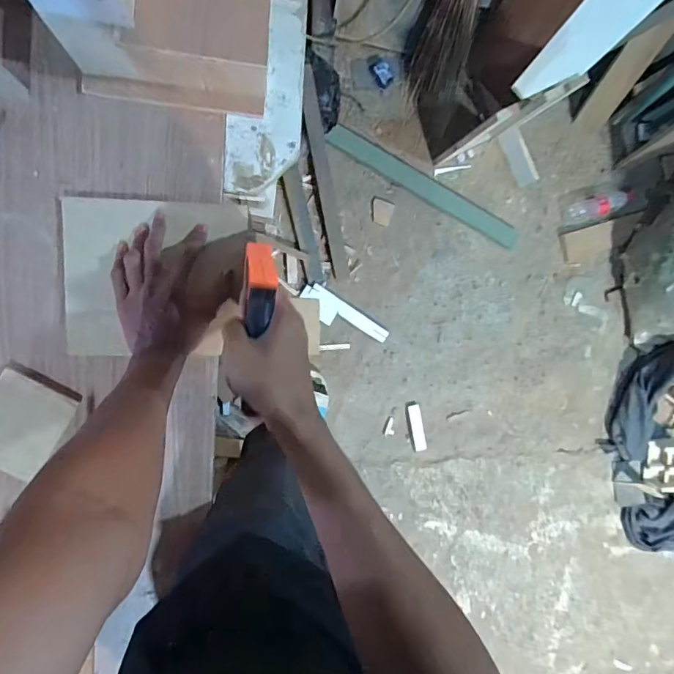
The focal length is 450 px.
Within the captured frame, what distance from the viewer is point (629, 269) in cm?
135.2

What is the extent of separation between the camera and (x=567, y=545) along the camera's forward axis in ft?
4.889

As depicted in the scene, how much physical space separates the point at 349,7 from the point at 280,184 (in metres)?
0.472

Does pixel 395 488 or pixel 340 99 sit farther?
pixel 395 488

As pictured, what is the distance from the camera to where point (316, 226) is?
127.5 centimetres

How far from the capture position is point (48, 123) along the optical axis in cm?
50.1

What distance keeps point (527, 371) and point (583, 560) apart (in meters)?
0.683

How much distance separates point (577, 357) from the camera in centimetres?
141.9

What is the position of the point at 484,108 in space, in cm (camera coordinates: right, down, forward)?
(40.4, -62.5, 123.9)

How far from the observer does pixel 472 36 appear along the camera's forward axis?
1.146 meters

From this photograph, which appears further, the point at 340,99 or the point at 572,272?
the point at 572,272

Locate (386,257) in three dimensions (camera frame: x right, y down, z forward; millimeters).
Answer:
(145, -233, 1328)

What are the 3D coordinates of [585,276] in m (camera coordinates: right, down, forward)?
(0.772, -0.188, 1.404)

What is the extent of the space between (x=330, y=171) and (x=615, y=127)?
85.0cm

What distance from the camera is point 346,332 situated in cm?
132.4

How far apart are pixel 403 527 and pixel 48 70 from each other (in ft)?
4.359

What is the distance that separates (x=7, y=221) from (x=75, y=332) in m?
0.142

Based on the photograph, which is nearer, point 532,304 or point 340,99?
point 340,99

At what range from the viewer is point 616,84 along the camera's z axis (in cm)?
123.2

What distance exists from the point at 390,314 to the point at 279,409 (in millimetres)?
1032

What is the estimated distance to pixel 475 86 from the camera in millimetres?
1219
